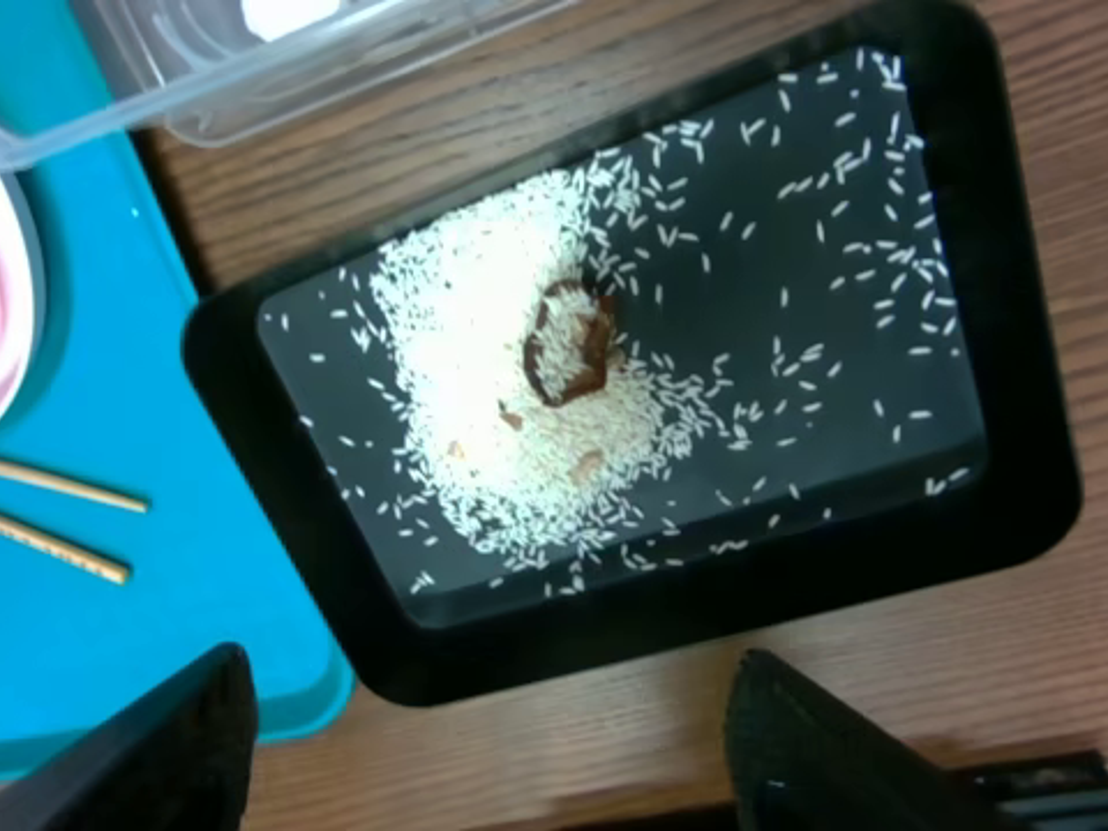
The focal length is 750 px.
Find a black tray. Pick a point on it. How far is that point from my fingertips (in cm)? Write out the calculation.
Where the fingertips would meet: pixel (485, 687), depth ≈ 9.5 cm
Black tray: pixel (866, 541), depth ≈ 28.7 cm
Forward = object depth - fingertip depth = 28.7 - 9.5 = 19.2 cm
Right of the fingertips ≈ 14.6 cm
Down from the fingertips ≈ 1.5 cm
Total distance = √(forward² + right² + down²) = √(19.2² + 14.6² + 1.5²) = 24.2 cm
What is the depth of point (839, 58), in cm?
23.8
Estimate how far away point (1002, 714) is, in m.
0.320
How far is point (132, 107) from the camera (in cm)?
17.4
